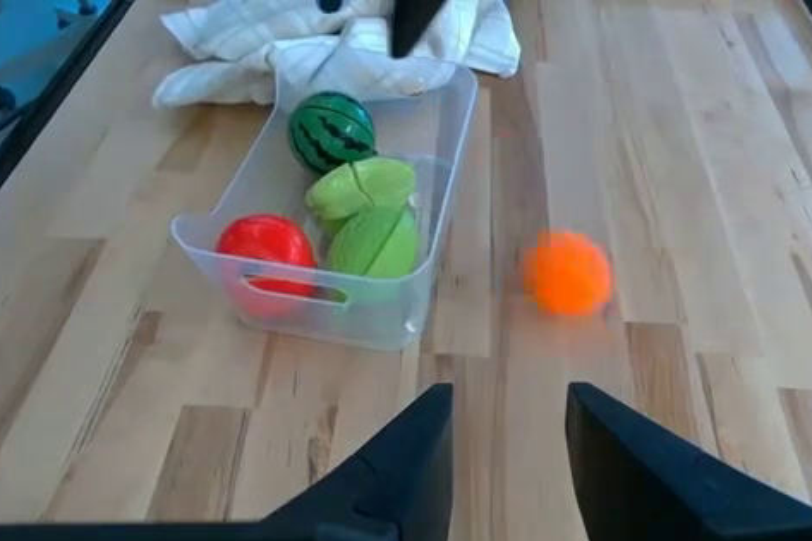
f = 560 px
Which way could the round green fruit @ x=330, y=127 slide in the image and risk hitting the orange toy fruit @ x=567, y=268, left or right? Answer: right
Suppose a toy car drives from the orange toy fruit @ x=567, y=268 straight to the photo's left side. Does it have to cross the middle of the photo? Answer: yes
